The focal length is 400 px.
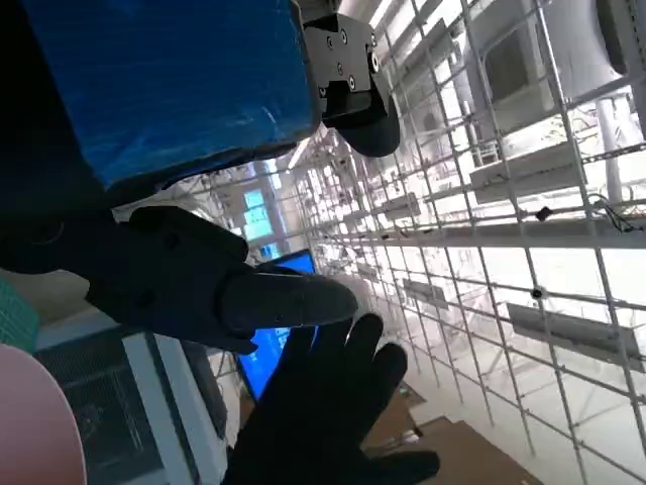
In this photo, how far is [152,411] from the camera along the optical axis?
100.8cm

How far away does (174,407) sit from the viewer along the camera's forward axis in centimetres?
103.2

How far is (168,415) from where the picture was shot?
1.009 meters

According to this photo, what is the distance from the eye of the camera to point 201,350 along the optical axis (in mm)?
1236

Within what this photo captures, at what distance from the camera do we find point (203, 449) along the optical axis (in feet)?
3.370

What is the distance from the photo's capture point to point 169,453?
1007 millimetres

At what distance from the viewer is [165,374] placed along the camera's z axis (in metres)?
1.030

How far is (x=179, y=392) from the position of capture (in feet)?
3.330

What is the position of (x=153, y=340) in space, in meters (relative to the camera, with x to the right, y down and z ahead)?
(-0.436, 0.246, 1.024)

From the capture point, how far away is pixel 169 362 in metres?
1.014

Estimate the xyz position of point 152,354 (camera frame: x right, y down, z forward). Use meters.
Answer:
(-0.438, 0.283, 1.021)
